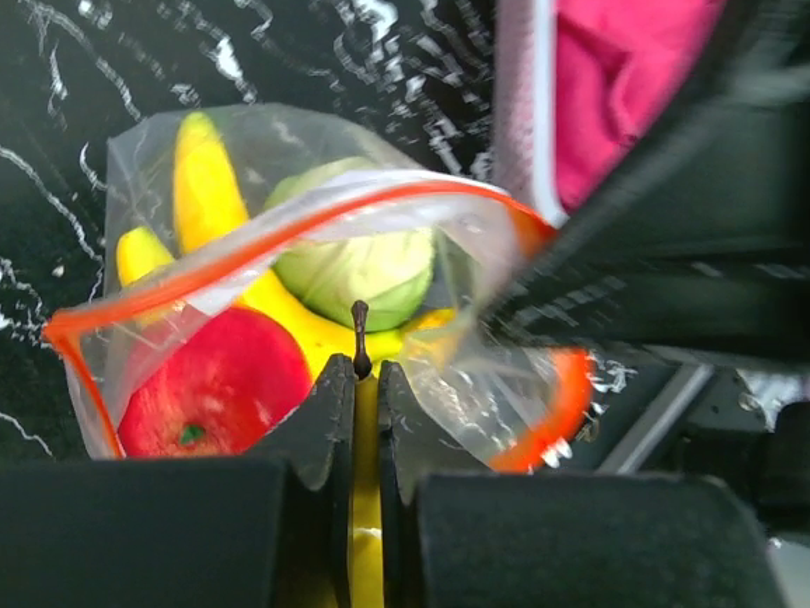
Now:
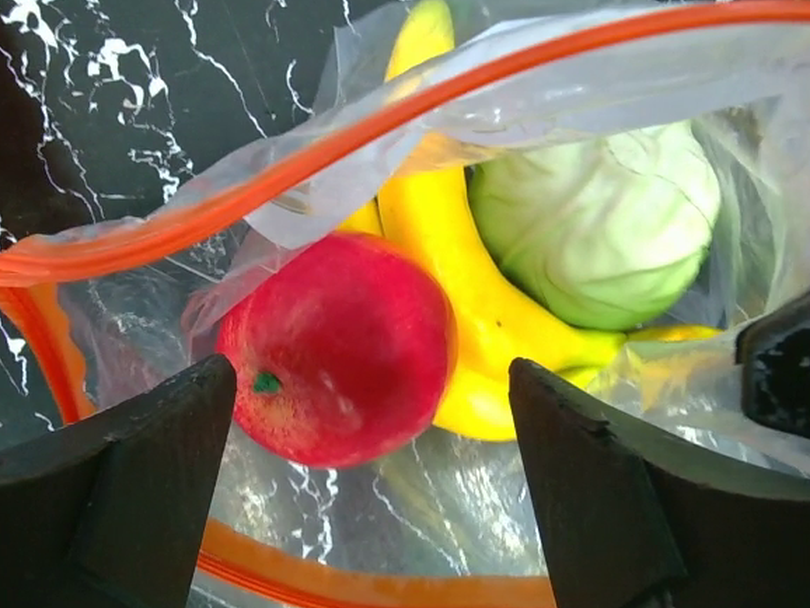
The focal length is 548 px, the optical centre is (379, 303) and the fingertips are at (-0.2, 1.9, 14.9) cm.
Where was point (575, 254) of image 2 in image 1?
[355, 283]
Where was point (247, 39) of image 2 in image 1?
[34, 129]
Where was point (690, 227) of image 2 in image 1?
[421, 248]
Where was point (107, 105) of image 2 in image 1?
out of view
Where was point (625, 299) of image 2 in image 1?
[395, 304]
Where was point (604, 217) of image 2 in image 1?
[367, 256]
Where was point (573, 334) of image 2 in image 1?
[368, 338]
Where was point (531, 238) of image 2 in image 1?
[323, 279]
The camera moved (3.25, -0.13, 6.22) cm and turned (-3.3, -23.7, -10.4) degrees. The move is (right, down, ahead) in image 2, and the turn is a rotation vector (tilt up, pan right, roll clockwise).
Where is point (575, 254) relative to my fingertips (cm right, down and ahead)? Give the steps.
In image 1: (355, 283)
Lens distortion: small
With the camera's turn undone = (355, 283) rotated by (3.3, 23.7, 10.4) degrees = (598, 266)
Parallax in x = 598 - 575 = 23 px
Pixels from centre = 598 - 379 = 219 px
Depth = (focal length · move right - pixels from centre · move ahead) / parallax = (548 · 3.25 - 219 · 6.22) / 23 = (1781 - 1362.18) / 23 = 418.82 / 23 = 18.2 cm
Right of the camera = (x - centre x) · depth / focal length = (575 - 379) · 18.2 / 548 = 6.5 cm
Down from the camera = (y - centre y) · depth / focal length = (254 - 303) · 18.2 / 548 = -1.6 cm
From the fingertips = (right, down, depth) - fingertips = (6.5, -1.6, 18.2) - (-0.2, 1.9, 14.9) = (6.7, -3.5, 3.3) cm
If I closed now, would that point be between the fingertips? no
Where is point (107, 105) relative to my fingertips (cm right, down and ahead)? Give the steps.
In image 1: out of view, so can't triangulate
Estimated depth ≈ 27.7 cm
Right of the camera ≈ -13.9 cm
Down from the camera ≈ -10.1 cm
From the fingertips = (right, down, depth) - fingertips = (-13.9, -10.1, 27.7) - (-0.2, 1.9, 14.9) = (-13.7, -12.0, 12.8) cm
If I closed now, would that point be between the fingertips? no
